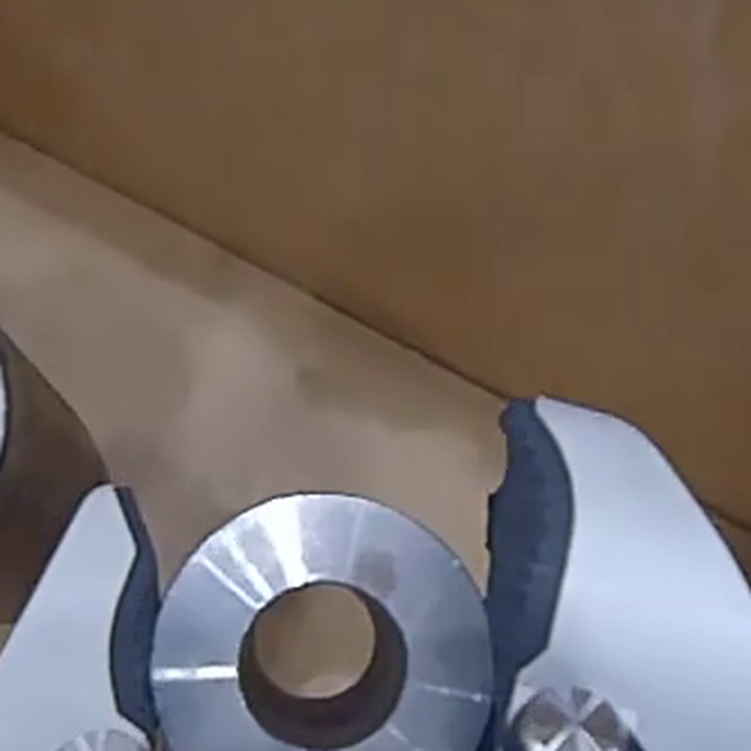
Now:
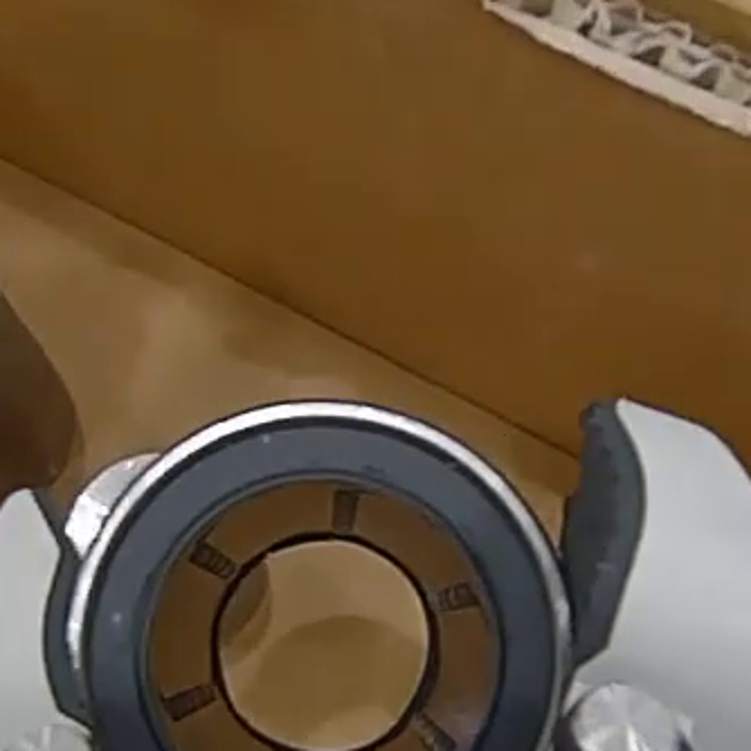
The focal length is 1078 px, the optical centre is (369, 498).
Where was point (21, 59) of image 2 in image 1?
[37, 0]
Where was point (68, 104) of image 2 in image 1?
[102, 65]
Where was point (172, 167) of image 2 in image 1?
[250, 157]
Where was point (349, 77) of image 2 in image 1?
[616, 56]
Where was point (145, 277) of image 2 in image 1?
[193, 291]
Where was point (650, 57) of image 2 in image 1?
out of view
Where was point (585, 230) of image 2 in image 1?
out of view
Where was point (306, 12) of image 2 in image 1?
out of view
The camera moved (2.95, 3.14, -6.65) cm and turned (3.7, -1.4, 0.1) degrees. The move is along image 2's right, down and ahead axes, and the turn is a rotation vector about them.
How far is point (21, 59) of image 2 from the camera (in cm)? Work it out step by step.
Same point in image 1: (37, 0)
Lens distortion: too large to triangulate
Estimated depth ≈ 22.7 cm
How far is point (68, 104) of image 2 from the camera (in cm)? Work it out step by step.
Same point in image 1: (102, 65)
Lens distortion: small
Without the rotation = (102, 65) rotated by (-3.7, 1.4, -0.1) degrees = (135, 147)
Shift in x = 135 - 68 = 67 px
Pixels from centre = 135 - 369 = -234 px
Depth = (focal length · move right - pixels from centre · move ahead) / shift = (1078 · 2.95 - (-234) · (-6.65)) / 67 = (3180.1 - 1556.1) / 67 = 1624 / 67 = 24.2 cm
